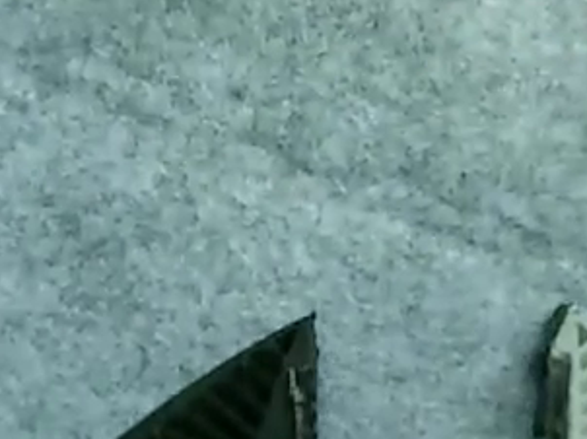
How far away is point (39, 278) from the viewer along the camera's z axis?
0.130 m

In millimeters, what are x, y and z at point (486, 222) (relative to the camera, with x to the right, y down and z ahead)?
(26, 0, 118)

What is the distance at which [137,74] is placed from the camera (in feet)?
0.412

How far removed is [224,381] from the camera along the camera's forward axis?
0.110m

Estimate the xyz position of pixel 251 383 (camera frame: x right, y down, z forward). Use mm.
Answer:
(-5, 21, 112)

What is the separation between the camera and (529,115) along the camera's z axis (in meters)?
0.116

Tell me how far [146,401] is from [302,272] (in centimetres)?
3.0

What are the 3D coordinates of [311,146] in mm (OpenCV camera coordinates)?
(3, -10, 122)

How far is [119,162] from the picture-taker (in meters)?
0.127

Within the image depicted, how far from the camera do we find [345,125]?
12.1cm

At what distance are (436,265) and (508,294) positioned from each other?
0.011 metres

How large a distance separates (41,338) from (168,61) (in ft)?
0.145

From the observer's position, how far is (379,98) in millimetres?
120

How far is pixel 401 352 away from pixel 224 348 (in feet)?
0.083

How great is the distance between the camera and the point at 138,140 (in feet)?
0.415

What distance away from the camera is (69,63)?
0.418ft

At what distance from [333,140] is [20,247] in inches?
1.89
